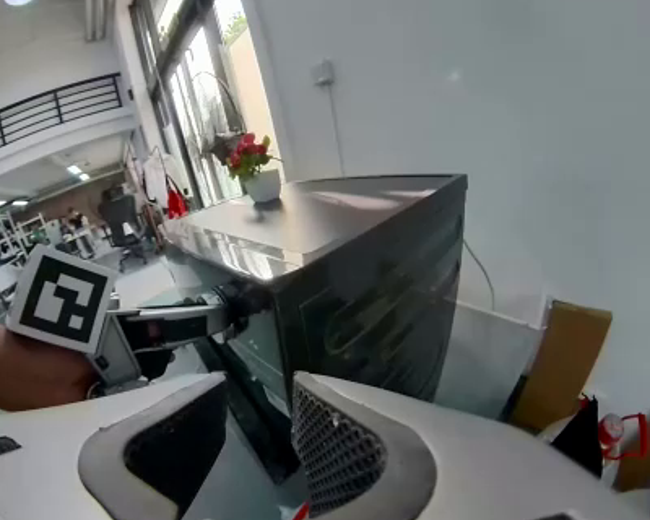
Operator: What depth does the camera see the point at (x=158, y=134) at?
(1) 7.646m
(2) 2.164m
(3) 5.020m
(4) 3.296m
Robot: (4)
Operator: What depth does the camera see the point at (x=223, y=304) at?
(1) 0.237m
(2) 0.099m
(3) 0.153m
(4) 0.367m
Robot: (1)
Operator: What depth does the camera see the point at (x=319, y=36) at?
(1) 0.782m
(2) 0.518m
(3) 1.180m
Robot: (1)
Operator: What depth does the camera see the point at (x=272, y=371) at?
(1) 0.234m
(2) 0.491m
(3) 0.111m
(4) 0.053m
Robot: (1)
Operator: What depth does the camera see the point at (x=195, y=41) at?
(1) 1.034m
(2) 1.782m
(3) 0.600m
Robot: (2)
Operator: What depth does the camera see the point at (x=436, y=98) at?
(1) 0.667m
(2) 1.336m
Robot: (1)
